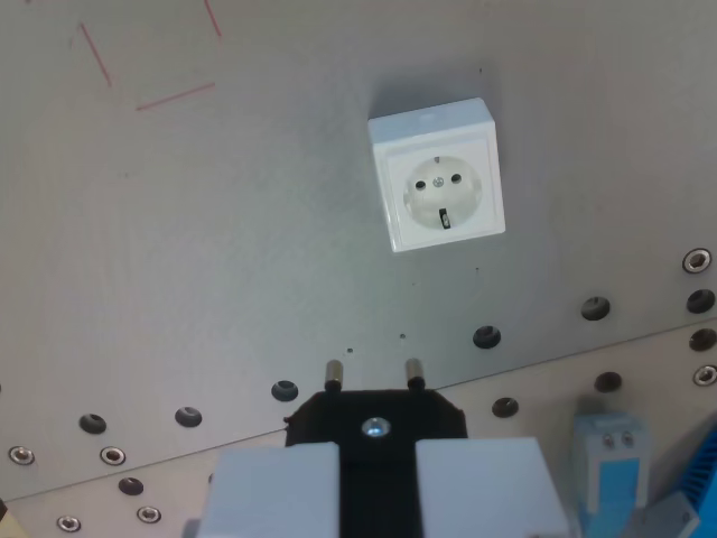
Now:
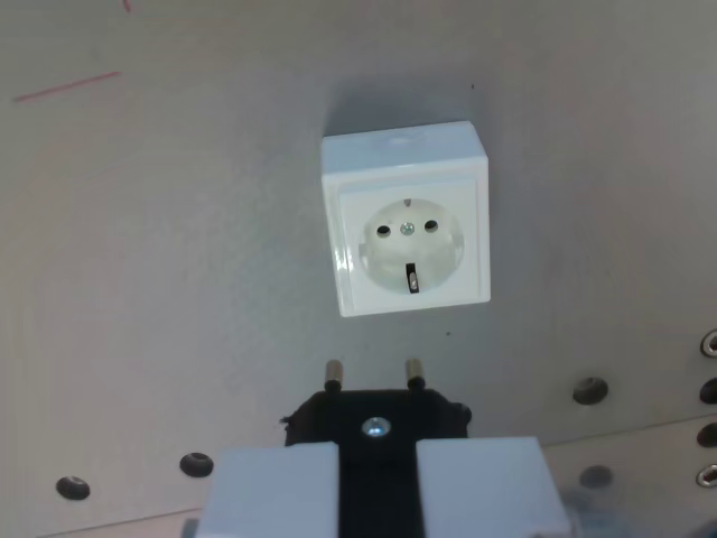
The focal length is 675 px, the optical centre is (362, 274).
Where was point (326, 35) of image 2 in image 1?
[367, 41]
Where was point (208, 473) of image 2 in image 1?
[293, 398]
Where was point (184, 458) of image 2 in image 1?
[273, 387]
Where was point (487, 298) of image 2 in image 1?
[503, 230]
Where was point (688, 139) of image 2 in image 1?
[653, 97]
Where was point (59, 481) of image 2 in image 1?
[176, 412]
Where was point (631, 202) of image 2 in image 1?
[613, 150]
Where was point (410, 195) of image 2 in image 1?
[439, 154]
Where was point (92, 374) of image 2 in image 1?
[201, 321]
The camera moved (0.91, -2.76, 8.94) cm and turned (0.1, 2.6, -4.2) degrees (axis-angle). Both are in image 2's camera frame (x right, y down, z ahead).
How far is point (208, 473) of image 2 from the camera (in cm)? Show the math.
Same point in image 1: (293, 398)
Lens distortion: small
Without the rotation = (293, 398) rotated by (-0.1, -2.6, 4.2) degrees = (253, 393)
Shift in y = 393 - 473 = -80 px
Pixels from centre = 393 - 274 = 119 px
Depth = (focal length * move down - pixels from centre * move ahead) / shift = (675 * (-2.76) - 119 * 8.94) / (-80) = (-1863 - 1063.86) / (-80) = -2926.86 / (-80) = 36.6 cm
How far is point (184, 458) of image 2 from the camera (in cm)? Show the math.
Same point in image 1: (273, 387)
Lens distortion: small
Without the rotation = (273, 387) rotated by (-0.1, -2.6, 4.2) degrees = (233, 381)
Shift in y = 381 - 458 = -77 px
Pixels from centre = 381 - 274 = 107 px
Depth = (focal length * move down - pixels from centre * move ahead) / shift = (675 * (-2.76) - 107 * 8.94) / (-77) = (-1863 - 956.58) / (-77) = -2819.58 / (-77) = 36.6 cm
